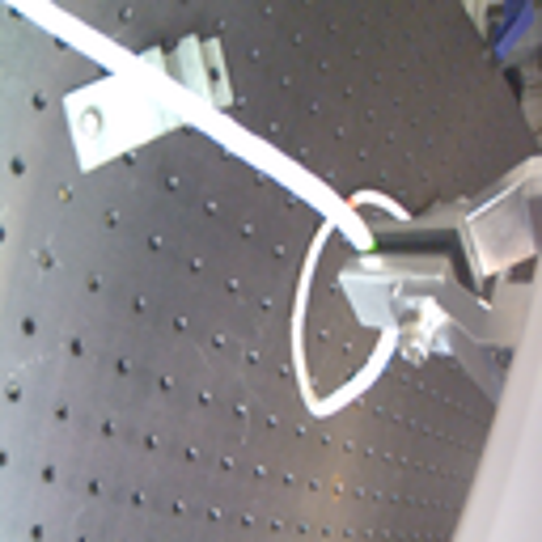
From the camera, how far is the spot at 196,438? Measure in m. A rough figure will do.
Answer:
It's 0.24m away.
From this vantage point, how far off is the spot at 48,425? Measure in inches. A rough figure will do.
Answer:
Somewhere near 7in.
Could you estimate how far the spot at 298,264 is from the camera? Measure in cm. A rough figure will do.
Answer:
Around 27cm.
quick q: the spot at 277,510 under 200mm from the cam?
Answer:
No
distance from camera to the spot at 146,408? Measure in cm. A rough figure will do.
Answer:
Roughly 22cm from the viewpoint.
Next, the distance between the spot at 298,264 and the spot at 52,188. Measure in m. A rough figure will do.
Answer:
I get 0.15m.
